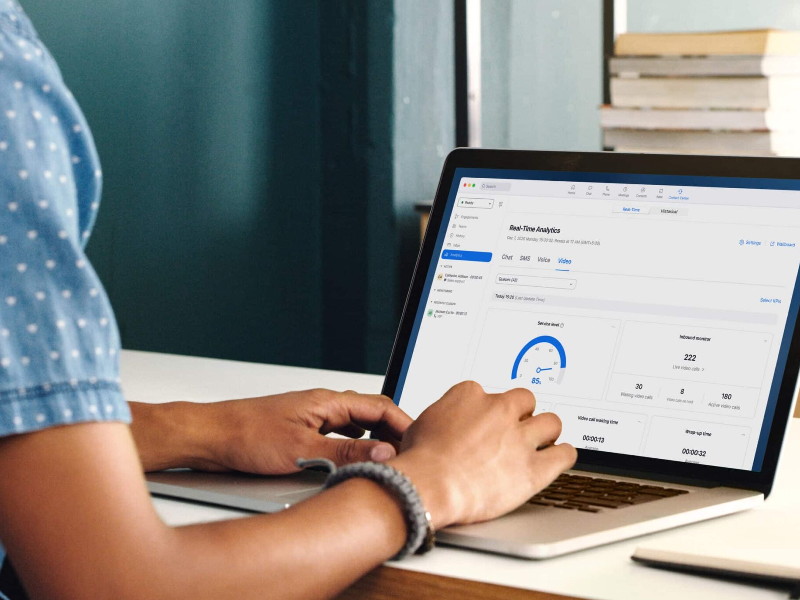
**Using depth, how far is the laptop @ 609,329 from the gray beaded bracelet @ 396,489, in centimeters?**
Approximately 24.1 cm

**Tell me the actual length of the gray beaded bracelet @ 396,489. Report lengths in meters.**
Approximately 0.085 m

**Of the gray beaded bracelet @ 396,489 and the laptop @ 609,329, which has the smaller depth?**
The gray beaded bracelet

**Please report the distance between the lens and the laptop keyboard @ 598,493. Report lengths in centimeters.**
Approximately 107.7 cm

